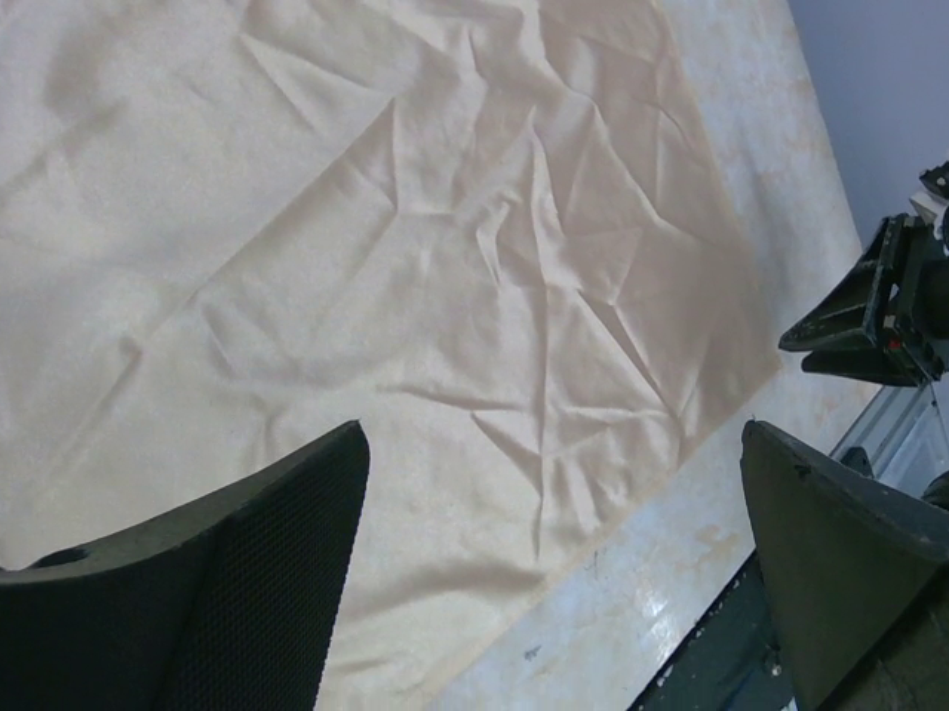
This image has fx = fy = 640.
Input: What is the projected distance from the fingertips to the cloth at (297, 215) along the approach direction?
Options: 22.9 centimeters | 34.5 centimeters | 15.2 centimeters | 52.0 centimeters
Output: 15.2 centimeters
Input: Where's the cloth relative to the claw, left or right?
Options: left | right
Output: left
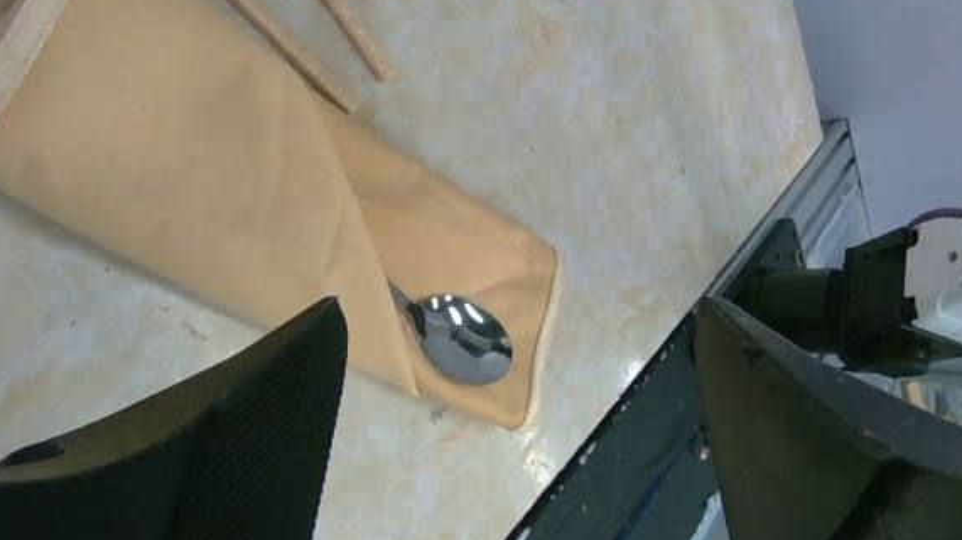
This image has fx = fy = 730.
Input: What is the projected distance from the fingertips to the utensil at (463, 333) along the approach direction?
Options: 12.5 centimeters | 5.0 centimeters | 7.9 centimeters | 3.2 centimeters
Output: 7.9 centimeters
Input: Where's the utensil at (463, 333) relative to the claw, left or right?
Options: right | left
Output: left
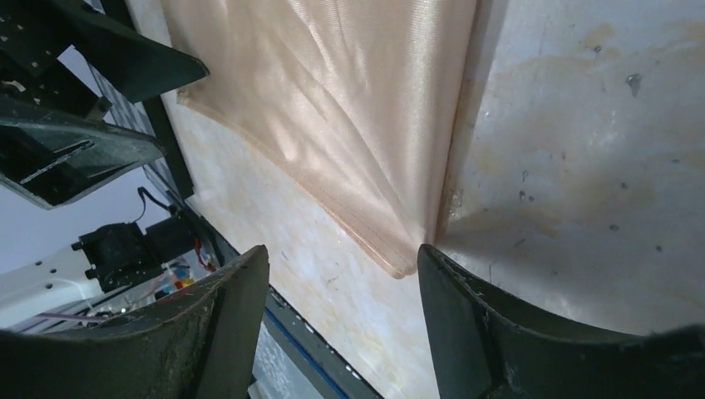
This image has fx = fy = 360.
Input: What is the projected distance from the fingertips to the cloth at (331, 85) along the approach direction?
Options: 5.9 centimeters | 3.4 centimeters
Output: 5.9 centimeters
